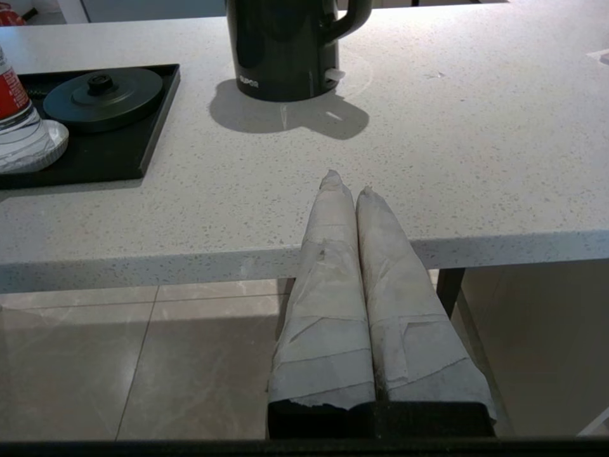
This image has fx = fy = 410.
<question>closer one? the surface at <257, 404> / the surface at <188, 127></question>
<answer>the surface at <188, 127></answer>
<question>Distance of the surface at <122, 371> relative to the surface at <178, 125>?</question>
<answer>89.1 centimeters</answer>
<question>Find the depth of the surface at <518, 138>.</question>
<answer>39.3 centimeters</answer>
<question>Can you tell how far the surface at <486, 122> is from the camera?</question>
<answer>41.3 centimeters</answer>
<question>What distance is the surface at <178, 125> from the camera at?</question>
<answer>44.1 centimeters</answer>
<question>dist the surface at <188, 127> to the surface at <525, 224>?</question>
<answer>34.0 centimeters</answer>
